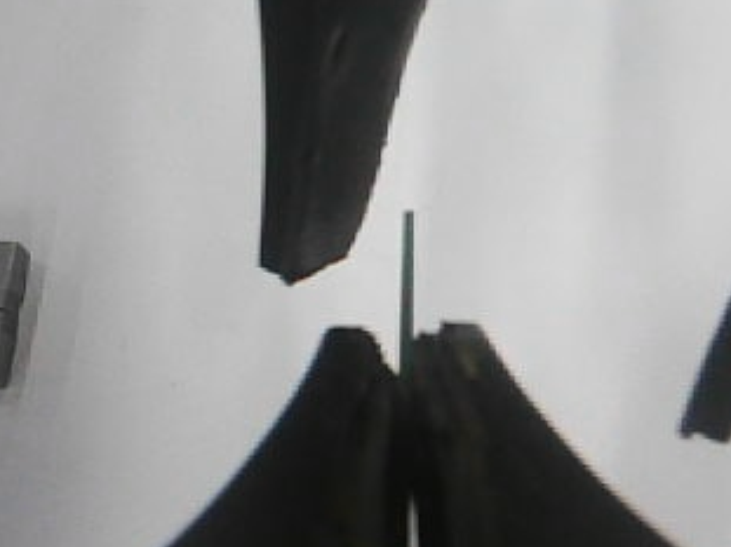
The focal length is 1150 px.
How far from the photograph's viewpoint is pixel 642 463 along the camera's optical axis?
300mm

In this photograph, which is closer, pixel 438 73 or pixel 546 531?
pixel 546 531

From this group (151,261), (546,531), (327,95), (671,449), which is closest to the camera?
(546,531)

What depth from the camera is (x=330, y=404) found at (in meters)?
0.110

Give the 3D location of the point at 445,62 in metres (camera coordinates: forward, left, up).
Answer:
(0.336, -0.024, 0.062)

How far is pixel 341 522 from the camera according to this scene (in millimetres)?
85

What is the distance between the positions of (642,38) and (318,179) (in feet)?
0.681

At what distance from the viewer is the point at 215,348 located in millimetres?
313

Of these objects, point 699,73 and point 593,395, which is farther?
point 699,73

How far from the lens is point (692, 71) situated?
1.086 ft

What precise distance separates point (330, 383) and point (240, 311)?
203 millimetres

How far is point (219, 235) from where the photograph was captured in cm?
32.3

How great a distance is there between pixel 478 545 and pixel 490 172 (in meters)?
0.247

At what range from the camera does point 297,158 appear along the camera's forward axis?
154mm

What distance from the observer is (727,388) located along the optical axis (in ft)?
0.472

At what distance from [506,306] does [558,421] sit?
0.108ft

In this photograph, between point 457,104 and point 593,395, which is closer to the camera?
point 593,395

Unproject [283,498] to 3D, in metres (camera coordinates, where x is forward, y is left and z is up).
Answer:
(0.090, 0.006, -0.017)

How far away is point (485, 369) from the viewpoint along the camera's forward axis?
11.3 centimetres

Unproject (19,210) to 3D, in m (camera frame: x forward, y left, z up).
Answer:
(0.328, 0.097, 0.018)

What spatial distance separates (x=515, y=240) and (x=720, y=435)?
6.73 inches

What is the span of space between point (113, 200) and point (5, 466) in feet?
0.247

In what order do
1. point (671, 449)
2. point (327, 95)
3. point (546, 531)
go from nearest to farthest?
point (546, 531)
point (327, 95)
point (671, 449)
